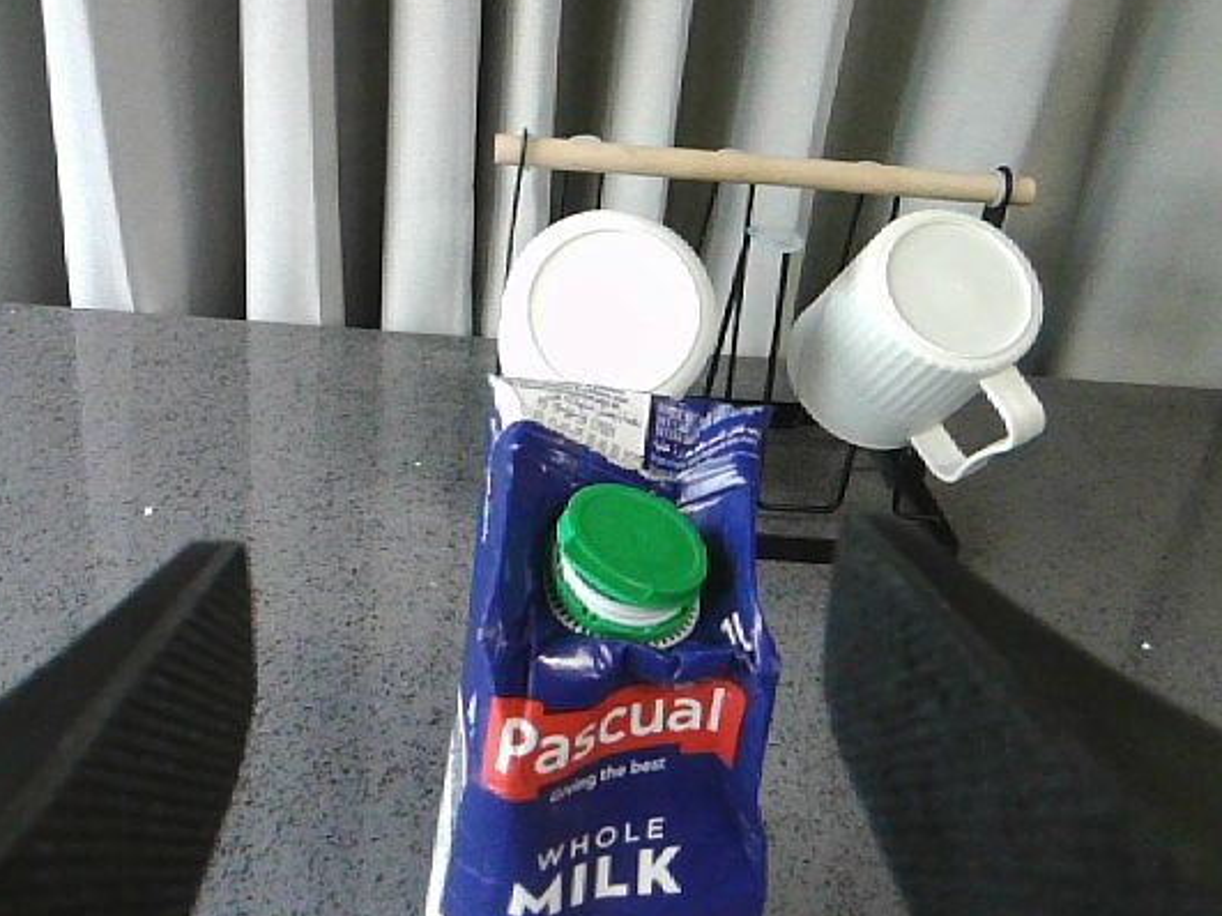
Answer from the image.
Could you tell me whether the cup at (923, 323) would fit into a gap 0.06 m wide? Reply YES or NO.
NO.
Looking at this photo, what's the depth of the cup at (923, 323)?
The depth is 0.454 m.
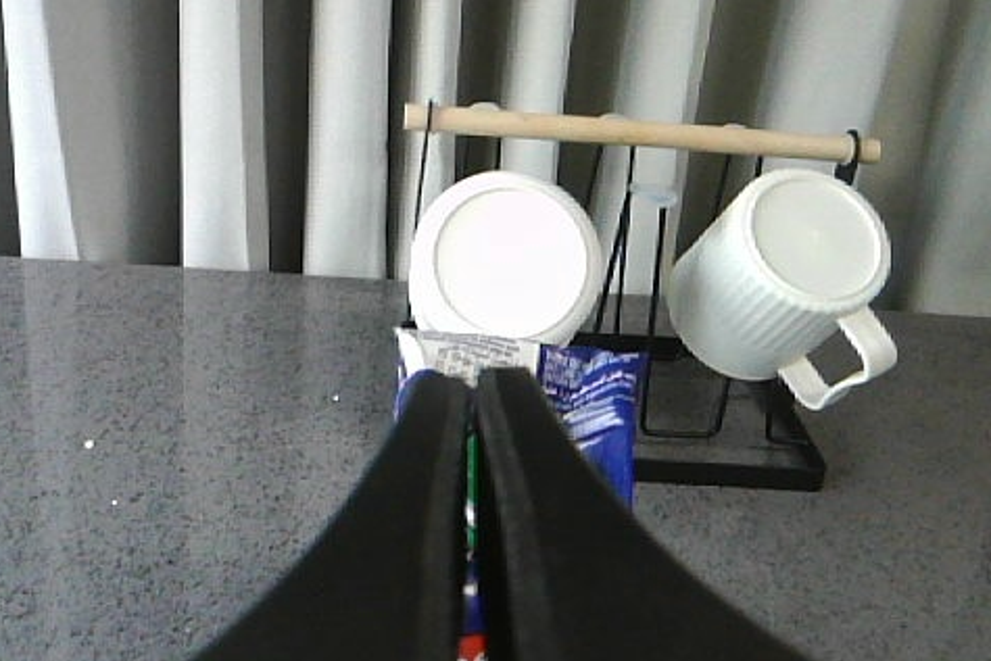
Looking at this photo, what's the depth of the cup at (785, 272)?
The depth is 0.462 m.
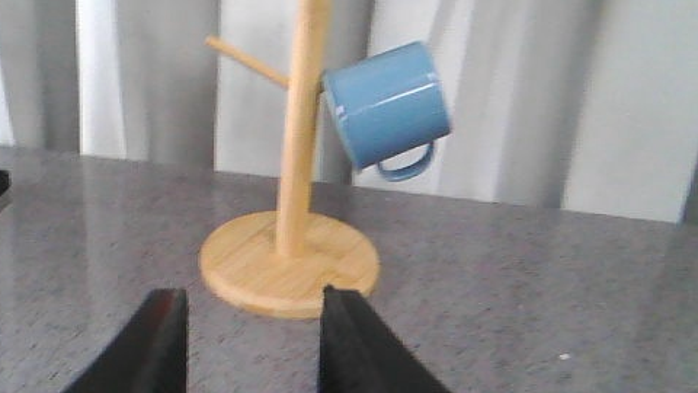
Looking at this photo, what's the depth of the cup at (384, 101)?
The depth is 0.440 m.
